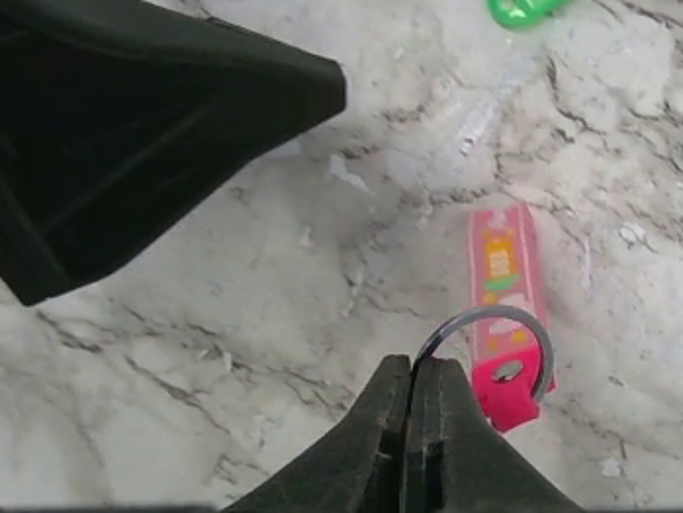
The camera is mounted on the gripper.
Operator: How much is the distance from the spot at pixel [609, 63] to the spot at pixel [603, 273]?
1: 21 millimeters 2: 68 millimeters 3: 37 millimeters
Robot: 2
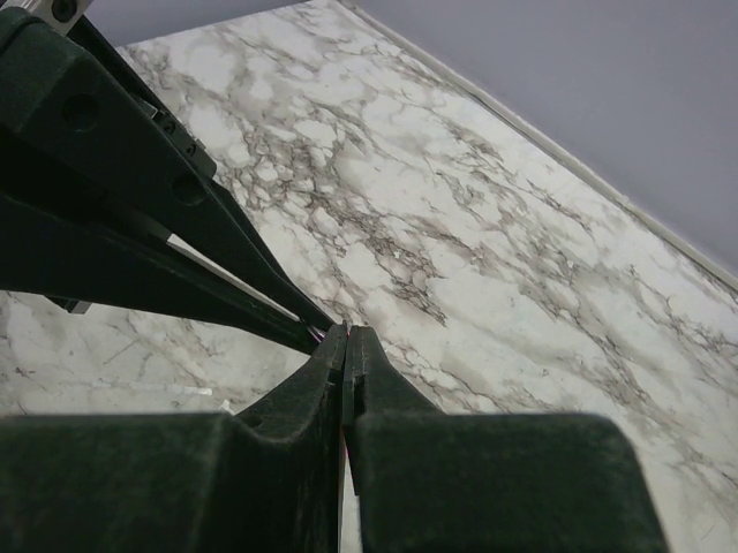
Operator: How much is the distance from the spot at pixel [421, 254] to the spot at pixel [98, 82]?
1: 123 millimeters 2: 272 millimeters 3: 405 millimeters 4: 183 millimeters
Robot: 3
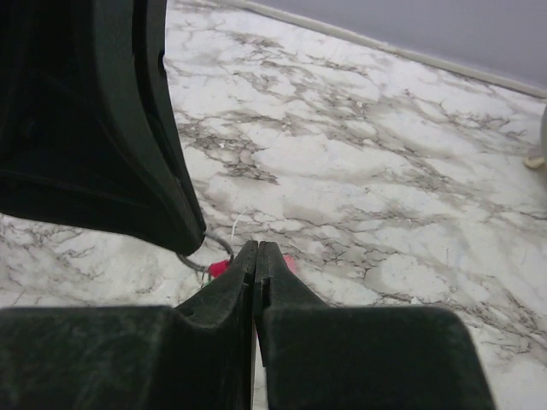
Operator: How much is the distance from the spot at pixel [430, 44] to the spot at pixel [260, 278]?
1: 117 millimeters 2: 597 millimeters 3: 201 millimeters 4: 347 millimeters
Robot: 2
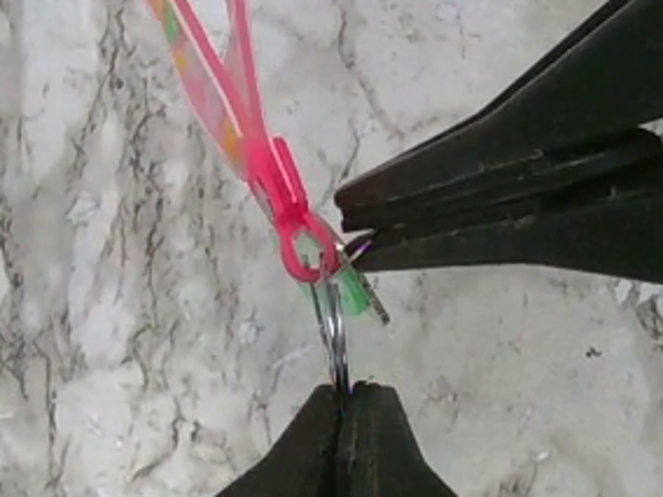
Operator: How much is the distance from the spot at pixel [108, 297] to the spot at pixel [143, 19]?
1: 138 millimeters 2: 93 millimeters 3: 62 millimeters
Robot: 2
